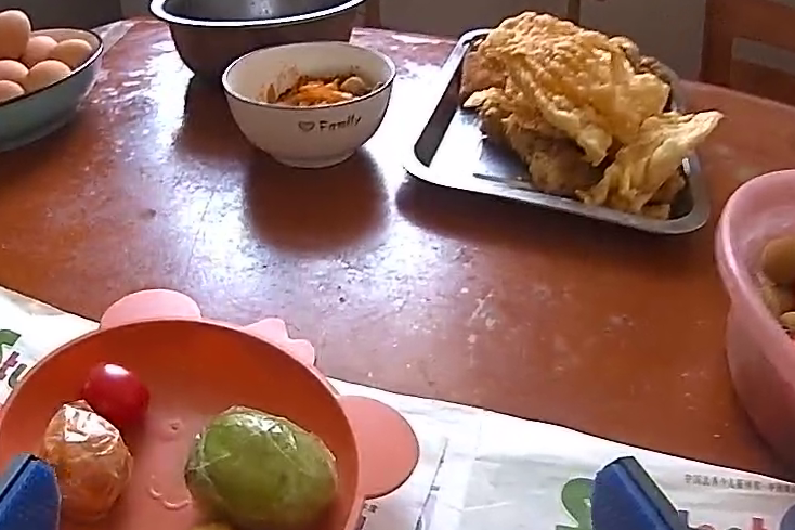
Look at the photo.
An arrow in the image starts at the green fruit at [262, 474] and ends at the cherry tomato at [117, 396]. Ignoring vertical movement, which way does it point, left or right?
Left.
If the cherry tomato at [117, 396] is handed over to where the green fruit at [262, 474] sits, which way does it travel in the image, right or left?
Right.
Would cropping away the left half of this picture keep the orange plate at [196, 366] in view?
No.
